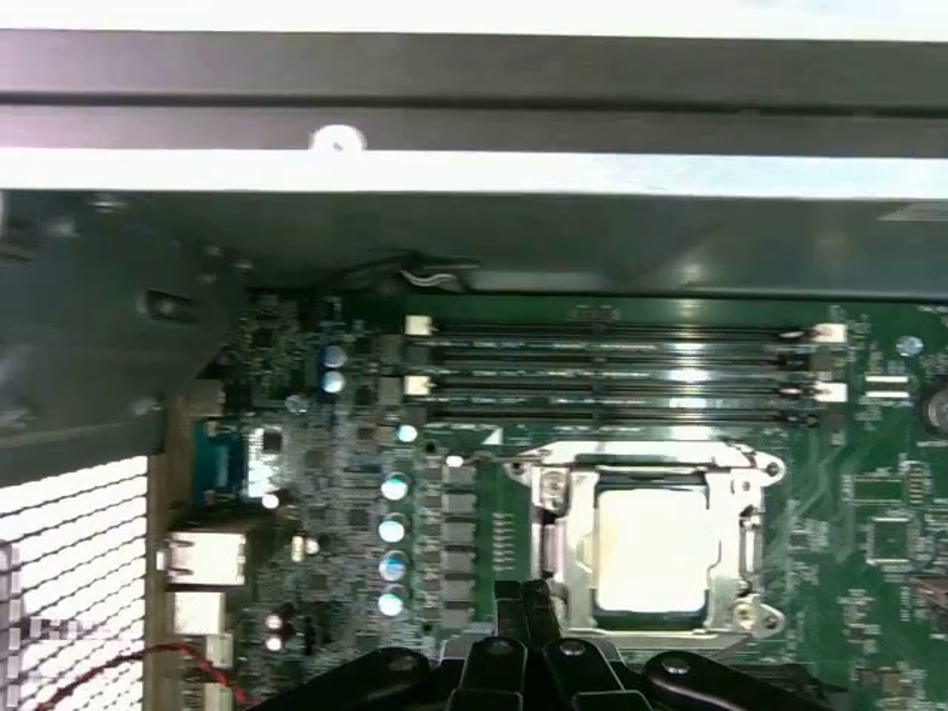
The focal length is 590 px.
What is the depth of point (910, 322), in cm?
21.8
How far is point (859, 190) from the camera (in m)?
0.068
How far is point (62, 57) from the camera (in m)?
0.067
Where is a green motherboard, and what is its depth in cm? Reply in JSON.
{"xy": [416, 428], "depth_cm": 21.2}
